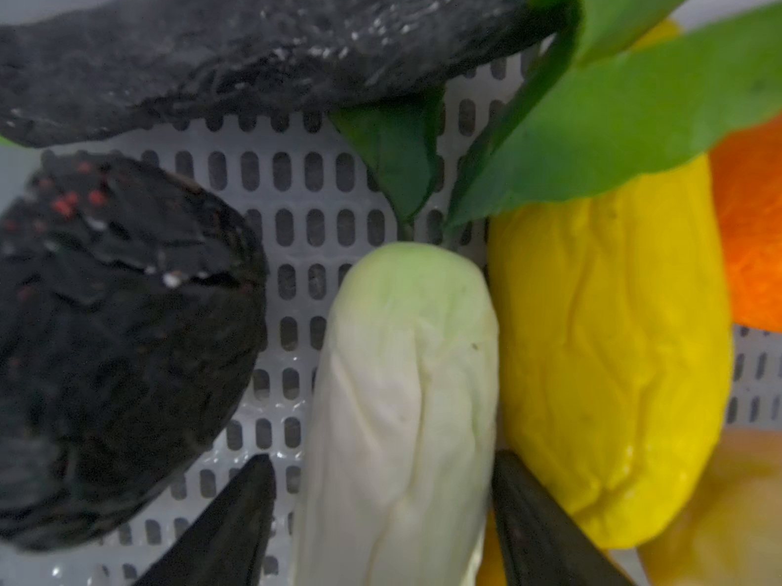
The camera is separated from the round yellow toy fruit at column 610, row 286 by 2.5 inches.
The sideways and vertical offset from the gripper's axis to the round yellow toy fruit at column 610, row 286 is 1.8 inches to the right and 2.3 inches up.
